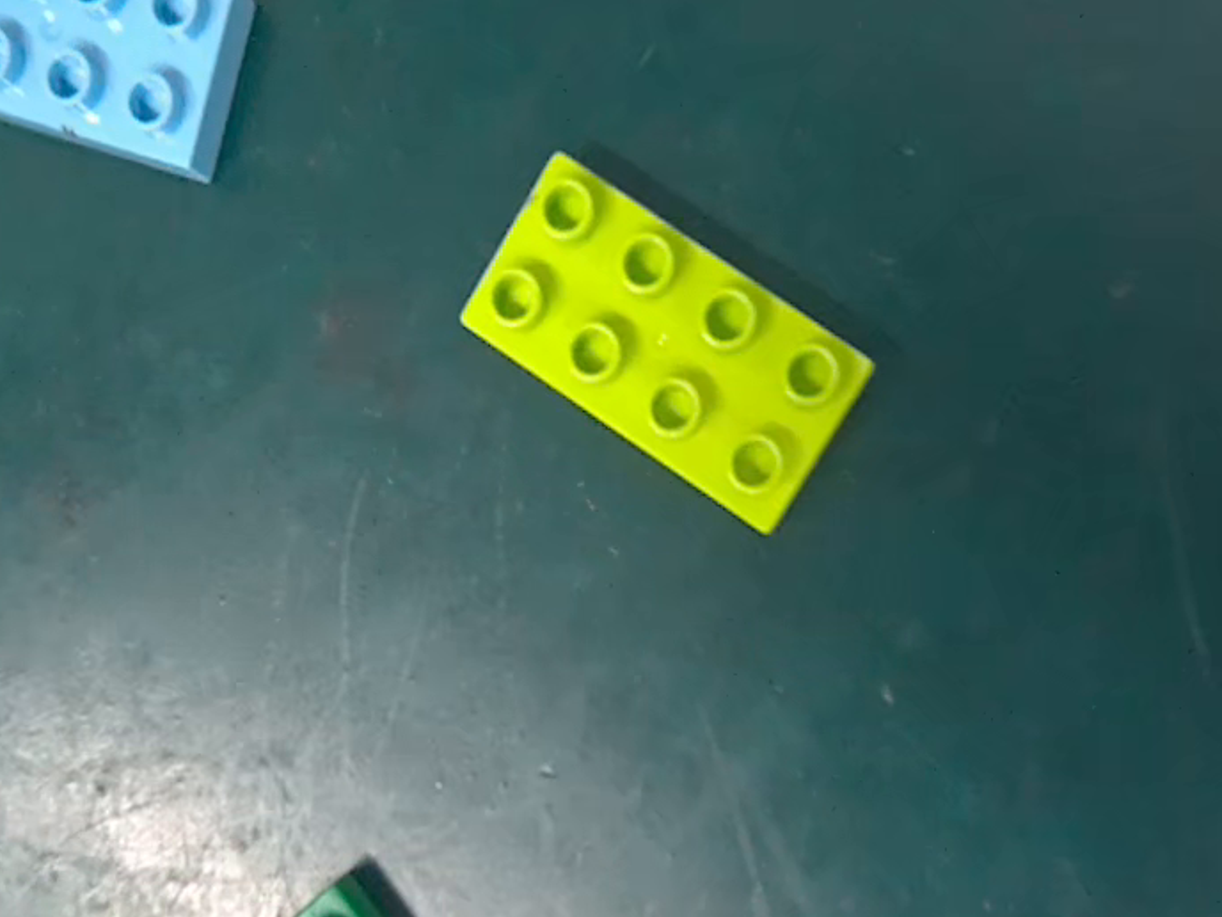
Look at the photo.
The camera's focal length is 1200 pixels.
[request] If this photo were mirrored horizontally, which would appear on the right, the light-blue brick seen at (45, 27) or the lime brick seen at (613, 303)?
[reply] the light-blue brick
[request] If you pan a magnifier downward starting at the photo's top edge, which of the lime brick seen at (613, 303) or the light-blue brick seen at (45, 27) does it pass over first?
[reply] the light-blue brick
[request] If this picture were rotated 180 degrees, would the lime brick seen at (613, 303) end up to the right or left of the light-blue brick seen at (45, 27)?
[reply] left
